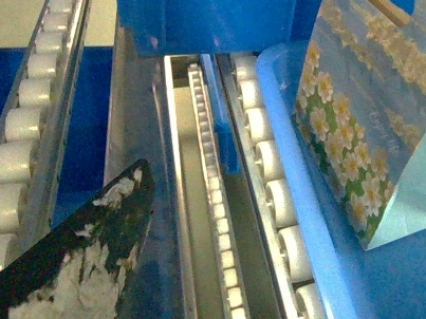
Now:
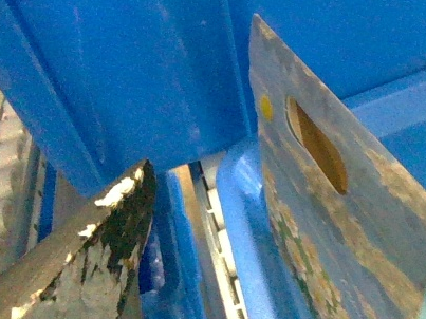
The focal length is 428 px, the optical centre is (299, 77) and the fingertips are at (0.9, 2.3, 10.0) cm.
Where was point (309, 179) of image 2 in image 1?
[371, 27]
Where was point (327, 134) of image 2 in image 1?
out of view
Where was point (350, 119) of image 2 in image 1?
out of view
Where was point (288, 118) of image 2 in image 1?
out of view
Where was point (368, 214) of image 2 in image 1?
out of view
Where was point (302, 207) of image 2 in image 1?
[348, 64]
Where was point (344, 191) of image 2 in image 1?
[405, 24]
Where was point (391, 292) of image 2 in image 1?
out of view
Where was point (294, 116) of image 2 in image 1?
out of view
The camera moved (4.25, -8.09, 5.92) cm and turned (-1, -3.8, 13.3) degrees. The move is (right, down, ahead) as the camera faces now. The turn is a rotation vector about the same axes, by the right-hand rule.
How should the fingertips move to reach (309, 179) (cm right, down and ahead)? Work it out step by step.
Match in image 1: (371, 27)
Lens distortion: small
Without the rotation = (371, 27) rotated by (1, 3.8, -13.3) degrees = (386, 0)
Parallax in y = 0 - 179 = -179 px
Pixels from centre = 0 - 77 = -77 px
Depth = (focal length · move down - pixels from centre · move ahead) / parallax = (428 · (-8.09) - (-77) · 5.92) / (-179) = (-3462.52 - (-455.84)) / (-179) = -3006.68 / (-179) = 16.8 cm
Right of the camera = (x - centre x) · depth / focal length = (309 - 299) · 16.8 / 428 = 0.4 cm
Down from the camera = (y - centre y) · depth / focal length = (179 - 77) · 16.8 / 428 = 4.0 cm
Offset = (right, down, depth) - fingertips = (0.4, 4.0, 16.8) - (0.9, 2.3, 10.0) = (-0.5, 1.7, 6.8) cm
Between the fingers? no
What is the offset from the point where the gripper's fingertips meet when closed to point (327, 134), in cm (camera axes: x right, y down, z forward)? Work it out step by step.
Match in image 1: out of view, so can't triangulate
Depth by eye ≈ 14.1 cm
Right of the camera = (x - centre x) · depth / focal length = (327 - 299) · 14.1 / 428 = 0.9 cm
Down from the camera = (y - centre y) · depth / focal length = (134 - 77) · 14.1 / 428 = 1.9 cm
Offset = (right, down, depth) - fingertips = (0.9, 1.9, 14.1) - (0.9, 2.3, 10.0) = (0.0, -0.4, 4.1) cm
Between the fingers? no
